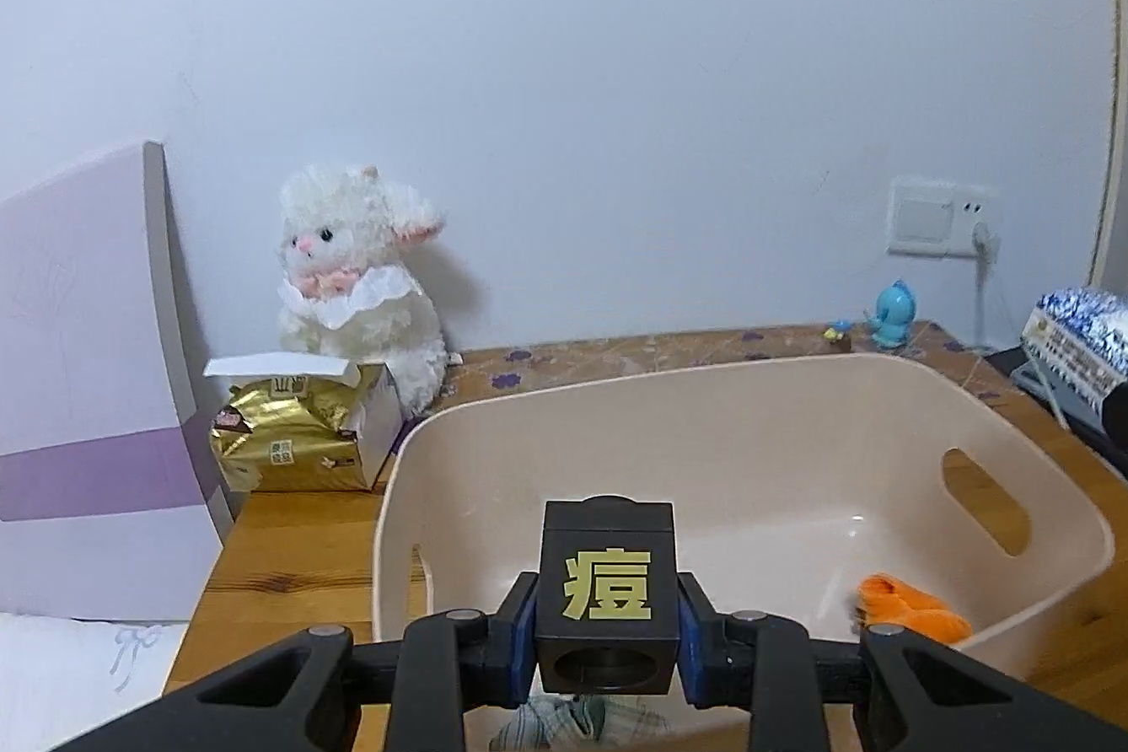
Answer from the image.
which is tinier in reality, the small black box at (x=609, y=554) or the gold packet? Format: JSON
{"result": "small black box"}
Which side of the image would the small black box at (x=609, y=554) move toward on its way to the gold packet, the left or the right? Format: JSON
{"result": "left"}
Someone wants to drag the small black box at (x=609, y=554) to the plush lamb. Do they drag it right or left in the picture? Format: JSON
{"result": "left"}
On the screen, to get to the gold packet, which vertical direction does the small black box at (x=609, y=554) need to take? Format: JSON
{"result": "up"}
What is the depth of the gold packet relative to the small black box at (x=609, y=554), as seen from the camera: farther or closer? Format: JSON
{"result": "farther"}
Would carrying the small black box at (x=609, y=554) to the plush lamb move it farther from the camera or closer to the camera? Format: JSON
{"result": "farther"}
